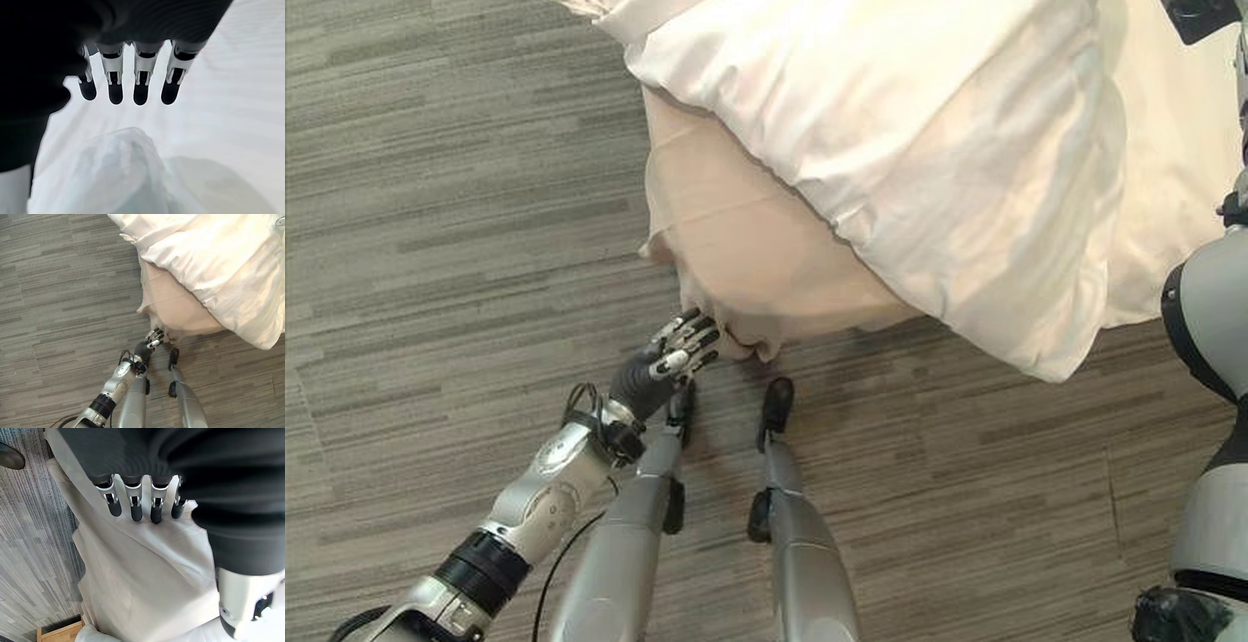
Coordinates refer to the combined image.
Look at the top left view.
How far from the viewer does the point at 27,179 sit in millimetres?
56

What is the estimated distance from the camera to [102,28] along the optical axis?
62mm

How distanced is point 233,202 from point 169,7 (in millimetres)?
157

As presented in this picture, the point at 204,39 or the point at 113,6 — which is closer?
the point at 113,6

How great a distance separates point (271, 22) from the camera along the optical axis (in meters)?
0.489

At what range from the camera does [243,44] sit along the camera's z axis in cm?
43.7

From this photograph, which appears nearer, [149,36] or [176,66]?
[149,36]

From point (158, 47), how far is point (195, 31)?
42 mm

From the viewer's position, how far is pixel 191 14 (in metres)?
0.074

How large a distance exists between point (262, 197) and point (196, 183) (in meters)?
0.051

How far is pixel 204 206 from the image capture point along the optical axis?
0.160 metres

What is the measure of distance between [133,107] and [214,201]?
0.220 meters

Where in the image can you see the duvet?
(118,168)

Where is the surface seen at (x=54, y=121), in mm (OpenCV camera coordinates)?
(-195, 32, 397)

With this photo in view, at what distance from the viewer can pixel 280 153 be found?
18.7 cm

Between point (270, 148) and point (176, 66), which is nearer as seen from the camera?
point (176, 66)

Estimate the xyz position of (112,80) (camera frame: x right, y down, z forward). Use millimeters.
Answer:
(-24, -21, 154)

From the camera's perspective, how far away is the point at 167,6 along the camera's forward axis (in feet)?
0.226
